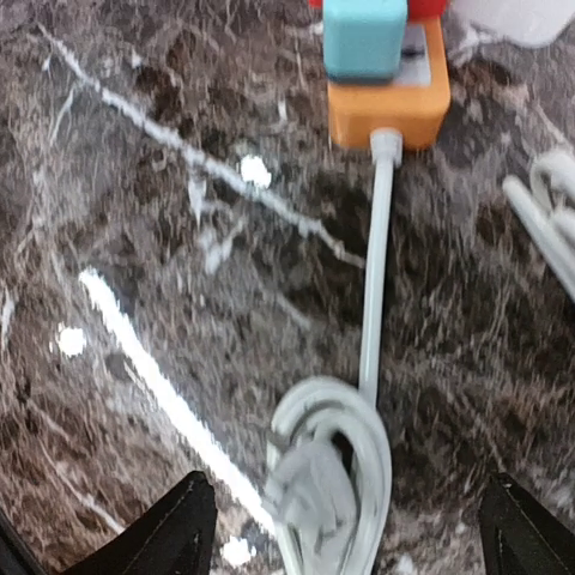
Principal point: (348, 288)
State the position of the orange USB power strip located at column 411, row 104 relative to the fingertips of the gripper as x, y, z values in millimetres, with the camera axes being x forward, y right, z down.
(53, 24, -123)

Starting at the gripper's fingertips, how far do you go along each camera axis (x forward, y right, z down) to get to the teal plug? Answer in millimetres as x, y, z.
(15, 4, -131)

